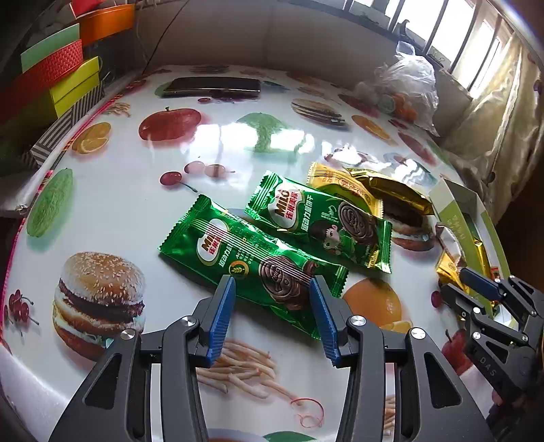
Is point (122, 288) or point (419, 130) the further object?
point (419, 130)

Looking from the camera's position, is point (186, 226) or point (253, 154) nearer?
point (186, 226)

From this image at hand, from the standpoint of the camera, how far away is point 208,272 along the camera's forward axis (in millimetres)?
127

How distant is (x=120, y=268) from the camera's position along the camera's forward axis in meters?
0.121

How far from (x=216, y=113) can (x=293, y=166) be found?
0.135 meters

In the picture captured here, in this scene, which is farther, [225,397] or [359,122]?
[359,122]

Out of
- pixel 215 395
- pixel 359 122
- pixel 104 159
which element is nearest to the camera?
pixel 215 395

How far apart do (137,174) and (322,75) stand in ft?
1.668

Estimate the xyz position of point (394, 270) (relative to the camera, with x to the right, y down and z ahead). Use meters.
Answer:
(0.112, 0.038, 0.163)

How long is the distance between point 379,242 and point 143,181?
21.6 centimetres

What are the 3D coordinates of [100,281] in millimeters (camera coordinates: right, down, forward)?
(-125, 39, 112)

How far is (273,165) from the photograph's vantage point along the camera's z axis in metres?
0.201

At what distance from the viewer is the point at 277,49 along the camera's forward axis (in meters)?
0.375

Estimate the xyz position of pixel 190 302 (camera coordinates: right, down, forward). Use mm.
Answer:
(-52, 48, 123)

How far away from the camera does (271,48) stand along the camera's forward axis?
373mm

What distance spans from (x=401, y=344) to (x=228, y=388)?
101 mm

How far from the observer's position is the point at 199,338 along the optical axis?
0.071 meters

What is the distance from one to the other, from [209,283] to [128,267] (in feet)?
0.207

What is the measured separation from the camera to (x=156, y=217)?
148mm

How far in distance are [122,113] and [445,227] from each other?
47.0cm

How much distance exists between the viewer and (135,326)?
10.5 centimetres

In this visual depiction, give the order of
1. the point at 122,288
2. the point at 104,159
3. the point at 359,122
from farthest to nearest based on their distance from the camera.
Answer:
the point at 359,122 > the point at 104,159 > the point at 122,288

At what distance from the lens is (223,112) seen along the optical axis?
9.61 inches
